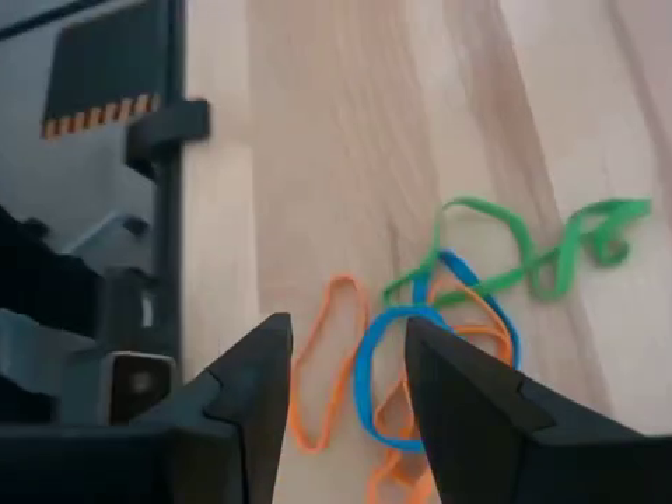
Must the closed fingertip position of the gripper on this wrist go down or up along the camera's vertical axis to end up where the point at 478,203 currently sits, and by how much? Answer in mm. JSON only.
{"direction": "up", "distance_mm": 40}

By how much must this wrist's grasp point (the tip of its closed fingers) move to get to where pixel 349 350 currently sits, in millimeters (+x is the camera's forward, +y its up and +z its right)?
(95, -25, 2)

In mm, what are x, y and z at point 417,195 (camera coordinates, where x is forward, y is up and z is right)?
(217, 27, 38)

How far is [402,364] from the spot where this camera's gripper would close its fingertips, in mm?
95

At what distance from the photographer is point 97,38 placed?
5.204ft

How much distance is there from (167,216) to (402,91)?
0.145 meters

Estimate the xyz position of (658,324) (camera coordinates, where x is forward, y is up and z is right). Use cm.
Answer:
(17.8, -2.7, 12.2)

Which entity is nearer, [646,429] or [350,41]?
[646,429]

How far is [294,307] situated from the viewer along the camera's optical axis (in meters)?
0.217

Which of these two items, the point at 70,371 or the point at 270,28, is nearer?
the point at 70,371

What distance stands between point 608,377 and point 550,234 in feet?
0.196

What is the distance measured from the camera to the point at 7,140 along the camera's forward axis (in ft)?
5.125

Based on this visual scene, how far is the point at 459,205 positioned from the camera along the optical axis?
210 millimetres

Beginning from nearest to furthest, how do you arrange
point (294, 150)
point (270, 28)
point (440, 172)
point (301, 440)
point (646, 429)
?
point (646, 429) → point (301, 440) → point (440, 172) → point (294, 150) → point (270, 28)

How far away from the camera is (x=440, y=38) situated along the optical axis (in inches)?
9.38

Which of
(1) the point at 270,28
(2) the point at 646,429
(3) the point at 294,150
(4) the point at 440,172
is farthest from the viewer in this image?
(1) the point at 270,28

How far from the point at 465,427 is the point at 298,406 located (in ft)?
0.454

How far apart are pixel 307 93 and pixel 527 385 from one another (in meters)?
0.213

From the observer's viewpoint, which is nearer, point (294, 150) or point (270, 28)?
point (294, 150)

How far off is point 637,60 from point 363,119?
0.124 m

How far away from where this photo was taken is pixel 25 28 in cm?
173.0

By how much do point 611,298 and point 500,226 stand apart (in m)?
0.051

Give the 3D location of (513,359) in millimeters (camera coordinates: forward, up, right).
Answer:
(186, -43, 71)

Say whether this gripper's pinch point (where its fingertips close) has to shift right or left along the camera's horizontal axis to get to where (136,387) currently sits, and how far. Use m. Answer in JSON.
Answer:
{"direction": "left", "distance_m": 0.089}

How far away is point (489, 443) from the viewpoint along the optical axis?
0.069 m

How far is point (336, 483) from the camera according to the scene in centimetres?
19.0

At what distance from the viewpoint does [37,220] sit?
1.408 metres
